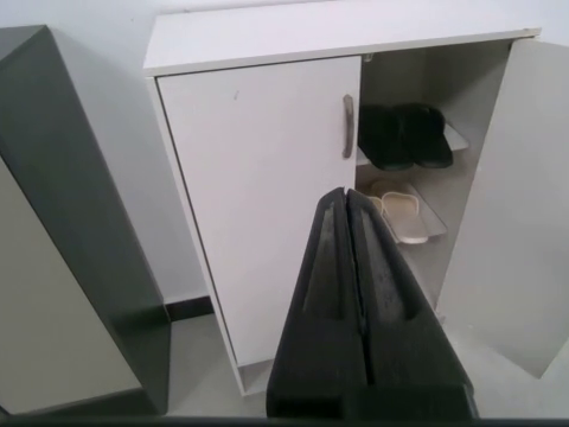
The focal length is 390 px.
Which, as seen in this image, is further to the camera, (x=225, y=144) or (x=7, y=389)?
(x=7, y=389)

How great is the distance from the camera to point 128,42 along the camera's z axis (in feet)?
2.39

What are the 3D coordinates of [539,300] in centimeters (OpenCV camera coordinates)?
(53.6, 18.3, 76.9)

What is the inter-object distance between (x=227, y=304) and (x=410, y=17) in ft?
2.00

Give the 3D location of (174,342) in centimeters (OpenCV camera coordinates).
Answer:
(-31.3, 37.1, 113.6)

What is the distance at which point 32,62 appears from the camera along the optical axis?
24.12 inches

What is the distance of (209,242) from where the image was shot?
65.8cm

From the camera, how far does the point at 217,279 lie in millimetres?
718

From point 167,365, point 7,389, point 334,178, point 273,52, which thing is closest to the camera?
point 273,52

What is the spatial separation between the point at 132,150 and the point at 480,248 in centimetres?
78.5

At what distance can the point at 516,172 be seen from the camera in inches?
27.29

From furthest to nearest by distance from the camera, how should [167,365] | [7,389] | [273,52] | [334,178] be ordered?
[167,365] > [7,389] > [334,178] > [273,52]

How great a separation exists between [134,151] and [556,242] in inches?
34.30

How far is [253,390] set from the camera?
3.331 feet

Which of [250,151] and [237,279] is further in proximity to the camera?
[237,279]

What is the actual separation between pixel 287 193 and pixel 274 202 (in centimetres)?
2.5

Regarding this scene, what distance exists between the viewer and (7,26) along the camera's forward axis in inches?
26.87

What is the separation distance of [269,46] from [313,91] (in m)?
0.08

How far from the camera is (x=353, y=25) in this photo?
1.936 feet

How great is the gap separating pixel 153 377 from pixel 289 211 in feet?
1.92

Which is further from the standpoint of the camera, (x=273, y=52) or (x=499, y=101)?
(x=499, y=101)

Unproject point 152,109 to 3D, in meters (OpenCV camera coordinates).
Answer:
(-0.266, -0.210, 0.810)

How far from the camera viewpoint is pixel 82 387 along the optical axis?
836 mm
